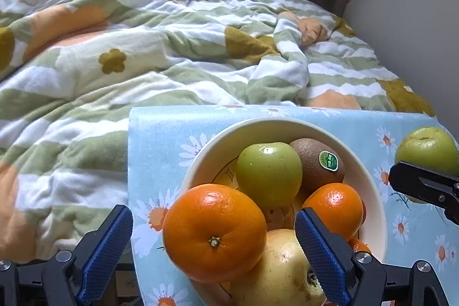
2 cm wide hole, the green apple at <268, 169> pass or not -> no
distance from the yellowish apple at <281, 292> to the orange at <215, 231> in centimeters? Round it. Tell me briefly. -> Approximately 6 cm.
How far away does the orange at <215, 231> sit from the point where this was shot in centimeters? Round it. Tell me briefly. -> 11 cm from the camera.
